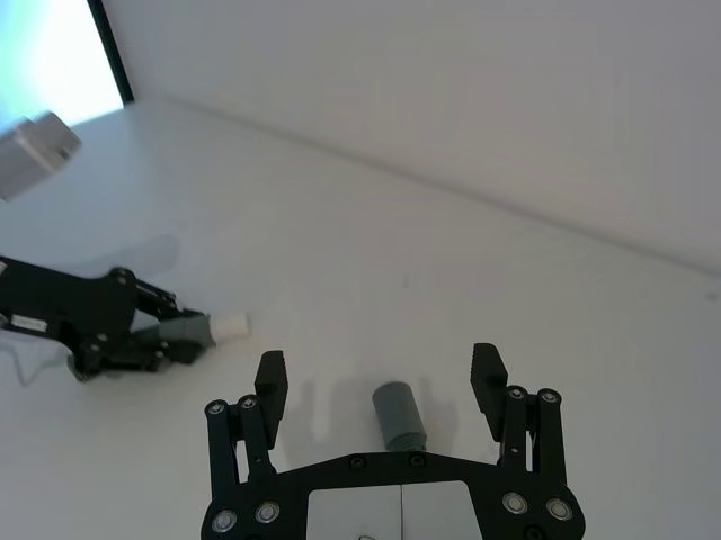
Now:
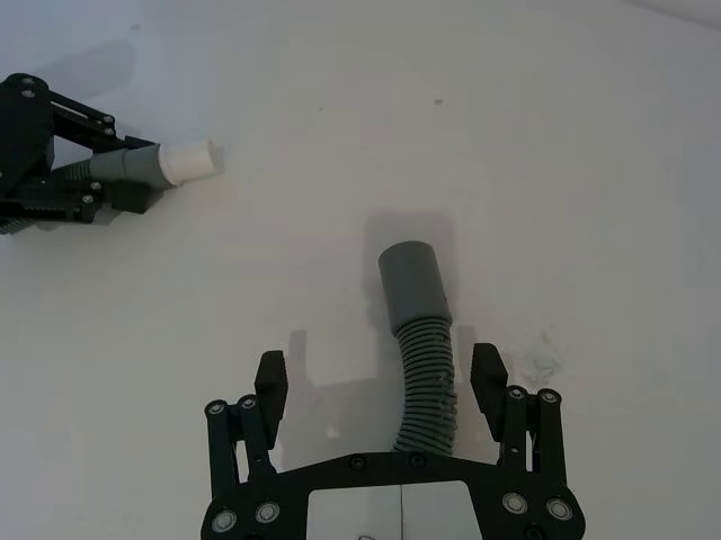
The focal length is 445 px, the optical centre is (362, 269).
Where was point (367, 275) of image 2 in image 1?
[363, 407]
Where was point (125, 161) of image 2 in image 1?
[185, 327]
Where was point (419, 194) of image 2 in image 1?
[395, 349]
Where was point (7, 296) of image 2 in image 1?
[73, 433]
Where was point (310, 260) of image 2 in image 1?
[320, 398]
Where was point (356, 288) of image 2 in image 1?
[355, 417]
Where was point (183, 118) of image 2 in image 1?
[218, 296]
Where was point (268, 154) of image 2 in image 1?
[285, 322]
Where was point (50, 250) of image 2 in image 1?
[111, 395]
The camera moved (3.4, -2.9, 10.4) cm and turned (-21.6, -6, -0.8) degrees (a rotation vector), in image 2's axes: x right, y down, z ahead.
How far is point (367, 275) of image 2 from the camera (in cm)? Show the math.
Match in image 1: (363, 407)
Lens distortion: small
Without the rotation = (363, 407) rotated by (21.6, 6, 0.8) degrees = (409, 235)
Parallax in x = 409 - 367 = 42 px
Pixels from centre = 409 - 362 = 47 px
Depth = (focal length · move right - pixels from centre · move ahead) / parallax = (445 · 3.4 - 47 · 10.4) / 42 = (1513 - 488.8) / 42 = 1024.2 / 42 = 24.4 cm
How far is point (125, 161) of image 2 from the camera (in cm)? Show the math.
Match in image 1: (185, 327)
Lens distortion: small
Without the rotation = (185, 327) rotated by (21.6, 6, 0.8) degrees = (234, 155)
Parallax in x = 234 - 125 = 109 px
Pixels from centre = 234 - 362 = -128 px
Depth = (focal length · move right - pixels from centre · move ahead) / parallax = (445 · 3.4 - (-128) · 10.4) / 109 = (1513 - (-1331.2)) / 109 = 2844.2 / 109 = 26.1 cm
